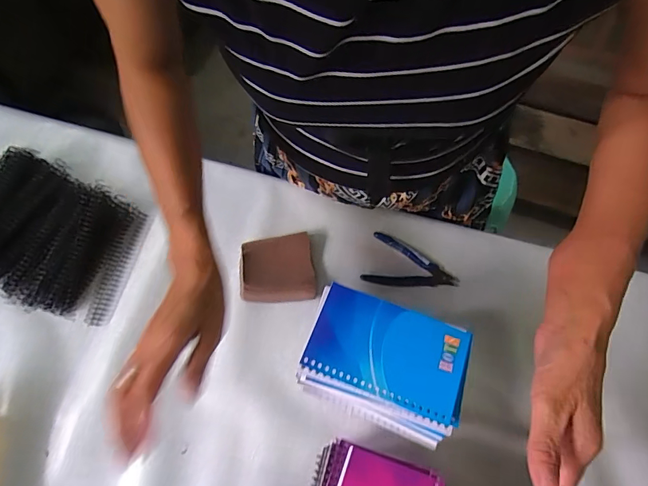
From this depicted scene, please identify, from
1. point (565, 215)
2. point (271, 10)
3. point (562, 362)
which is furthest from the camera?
point (565, 215)

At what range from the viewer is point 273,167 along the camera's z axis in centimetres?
55.8

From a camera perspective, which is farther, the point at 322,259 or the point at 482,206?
the point at 482,206

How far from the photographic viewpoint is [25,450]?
454 millimetres

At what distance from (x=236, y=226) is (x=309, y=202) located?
4.08 inches

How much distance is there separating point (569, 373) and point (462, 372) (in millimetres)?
86

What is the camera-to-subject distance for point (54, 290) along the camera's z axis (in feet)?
1.645

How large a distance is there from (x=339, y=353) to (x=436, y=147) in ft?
0.788

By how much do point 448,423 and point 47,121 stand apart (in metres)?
0.678

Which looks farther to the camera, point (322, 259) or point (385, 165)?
point (322, 259)

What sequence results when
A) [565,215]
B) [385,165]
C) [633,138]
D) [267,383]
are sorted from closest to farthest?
[633,138] → [385,165] → [267,383] → [565,215]

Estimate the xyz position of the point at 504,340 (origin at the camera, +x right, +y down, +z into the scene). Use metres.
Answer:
(0.216, 0.116, 0.487)

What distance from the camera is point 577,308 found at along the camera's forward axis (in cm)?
30.1

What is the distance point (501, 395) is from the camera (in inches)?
18.23

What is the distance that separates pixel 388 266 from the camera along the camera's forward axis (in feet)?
1.751

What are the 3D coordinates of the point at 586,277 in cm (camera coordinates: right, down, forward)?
(19.8, 2.6, 30.7)

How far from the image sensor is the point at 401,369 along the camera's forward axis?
346 mm

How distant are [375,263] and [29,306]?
424 millimetres

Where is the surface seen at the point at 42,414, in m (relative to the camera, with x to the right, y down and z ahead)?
(-0.308, 0.188, 0.465)

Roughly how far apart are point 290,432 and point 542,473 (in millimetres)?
272

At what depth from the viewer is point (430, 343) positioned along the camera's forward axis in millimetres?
355

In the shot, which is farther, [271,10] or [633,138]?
[633,138]

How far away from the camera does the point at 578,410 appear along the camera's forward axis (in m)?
0.274
